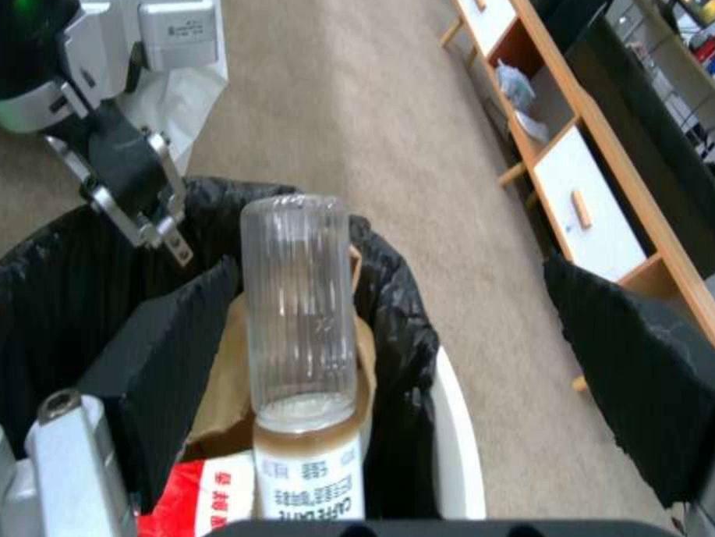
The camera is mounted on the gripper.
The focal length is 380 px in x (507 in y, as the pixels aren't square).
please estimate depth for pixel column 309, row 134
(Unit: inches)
39.7 inches.
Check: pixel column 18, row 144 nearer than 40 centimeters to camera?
No.
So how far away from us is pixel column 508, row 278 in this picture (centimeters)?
131.1 centimeters.
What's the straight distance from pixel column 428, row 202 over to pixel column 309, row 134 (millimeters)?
428 millimeters.
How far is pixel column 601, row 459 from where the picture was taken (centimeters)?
115.8 centimeters.
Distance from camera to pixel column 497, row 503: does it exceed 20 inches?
Yes.
